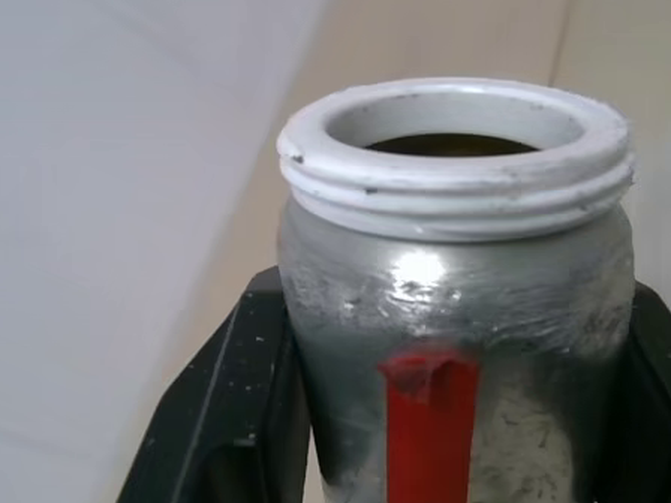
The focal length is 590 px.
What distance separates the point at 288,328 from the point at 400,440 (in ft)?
0.064

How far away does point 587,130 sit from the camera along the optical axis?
0.064 meters

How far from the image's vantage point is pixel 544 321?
0.058 metres

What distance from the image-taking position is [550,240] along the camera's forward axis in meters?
0.058

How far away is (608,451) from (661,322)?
17 millimetres

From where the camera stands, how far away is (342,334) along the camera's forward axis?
6.4cm

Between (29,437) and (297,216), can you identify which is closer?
(297,216)

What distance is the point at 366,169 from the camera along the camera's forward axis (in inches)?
2.27

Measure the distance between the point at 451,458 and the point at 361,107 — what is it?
0.043 metres

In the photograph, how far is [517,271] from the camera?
5.7 cm

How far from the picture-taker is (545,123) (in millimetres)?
71

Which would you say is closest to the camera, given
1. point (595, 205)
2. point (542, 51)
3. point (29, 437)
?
point (595, 205)

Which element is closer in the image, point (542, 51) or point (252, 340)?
point (252, 340)

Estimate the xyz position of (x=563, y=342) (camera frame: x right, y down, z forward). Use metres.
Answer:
(0.023, 0.009, 0.059)

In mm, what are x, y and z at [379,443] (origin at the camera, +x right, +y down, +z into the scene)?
(5, 22, 67)

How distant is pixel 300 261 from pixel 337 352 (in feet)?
0.036

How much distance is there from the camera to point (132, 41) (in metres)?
0.594

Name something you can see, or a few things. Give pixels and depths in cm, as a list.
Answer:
- silvery-grey jar (456, 389): 5.9 cm
